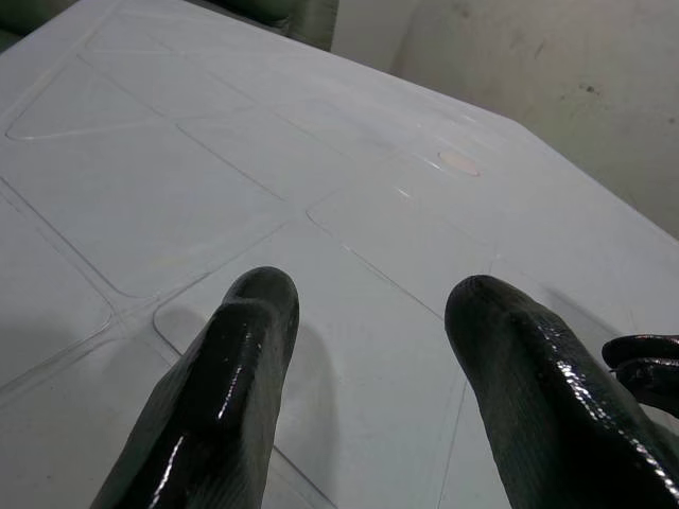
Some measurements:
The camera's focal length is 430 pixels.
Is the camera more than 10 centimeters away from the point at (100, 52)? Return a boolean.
True
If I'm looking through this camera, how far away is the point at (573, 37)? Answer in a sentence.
The point at (573, 37) sits about 100.3 centimeters away.
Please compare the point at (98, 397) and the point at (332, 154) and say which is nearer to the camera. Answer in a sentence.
The closer one is the point at (98, 397).
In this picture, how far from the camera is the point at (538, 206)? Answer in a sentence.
Its depth is about 42.3 centimeters.
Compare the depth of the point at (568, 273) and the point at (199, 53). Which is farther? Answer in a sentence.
I'd go with the point at (199, 53).
